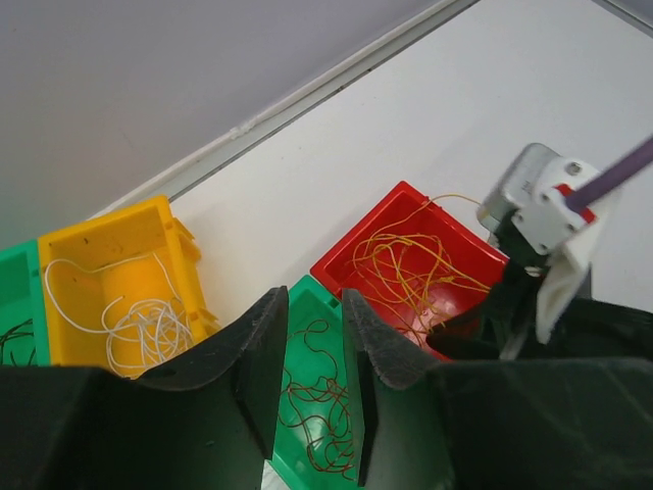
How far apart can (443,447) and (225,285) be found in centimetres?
40.0

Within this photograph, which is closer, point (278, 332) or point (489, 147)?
point (278, 332)

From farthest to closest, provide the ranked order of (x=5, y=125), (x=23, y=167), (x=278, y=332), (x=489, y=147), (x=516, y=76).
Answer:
(x=516, y=76)
(x=489, y=147)
(x=23, y=167)
(x=5, y=125)
(x=278, y=332)

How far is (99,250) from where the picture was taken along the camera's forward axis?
39.4 centimetres

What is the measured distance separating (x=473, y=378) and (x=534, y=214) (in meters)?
0.139

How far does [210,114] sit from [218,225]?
131 millimetres

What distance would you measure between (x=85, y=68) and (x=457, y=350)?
14.81 inches

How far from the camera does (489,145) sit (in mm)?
461

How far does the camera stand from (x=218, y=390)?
0.061m

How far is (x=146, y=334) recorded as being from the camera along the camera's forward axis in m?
0.380

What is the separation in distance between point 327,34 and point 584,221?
0.428m

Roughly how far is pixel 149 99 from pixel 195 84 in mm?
50

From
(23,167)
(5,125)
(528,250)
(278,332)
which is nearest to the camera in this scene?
(278,332)

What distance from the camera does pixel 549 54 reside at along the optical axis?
507mm

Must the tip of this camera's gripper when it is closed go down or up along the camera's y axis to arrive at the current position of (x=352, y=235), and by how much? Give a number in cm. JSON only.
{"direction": "up", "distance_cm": 3.0}

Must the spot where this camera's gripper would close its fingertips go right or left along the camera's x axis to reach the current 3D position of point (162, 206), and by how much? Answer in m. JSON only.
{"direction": "left", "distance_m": 0.147}

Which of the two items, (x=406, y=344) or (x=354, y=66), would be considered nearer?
(x=406, y=344)

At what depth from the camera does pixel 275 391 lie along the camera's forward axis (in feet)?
0.387

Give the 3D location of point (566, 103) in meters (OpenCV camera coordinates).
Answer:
(0.286, -0.177, 0.477)

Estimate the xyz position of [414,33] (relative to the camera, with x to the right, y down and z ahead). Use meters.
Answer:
(0.117, -0.297, 0.542)

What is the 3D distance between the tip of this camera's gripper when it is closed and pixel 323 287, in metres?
0.184

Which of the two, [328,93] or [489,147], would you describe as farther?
[328,93]

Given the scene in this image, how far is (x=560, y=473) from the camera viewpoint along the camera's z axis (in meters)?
0.029

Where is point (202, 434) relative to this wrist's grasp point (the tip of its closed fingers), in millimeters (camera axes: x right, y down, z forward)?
(-12, 9, -94)

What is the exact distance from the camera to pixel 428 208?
35.1 centimetres

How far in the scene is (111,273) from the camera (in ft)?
1.384

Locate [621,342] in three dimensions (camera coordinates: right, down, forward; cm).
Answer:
(13.3, 4.2, 18.0)
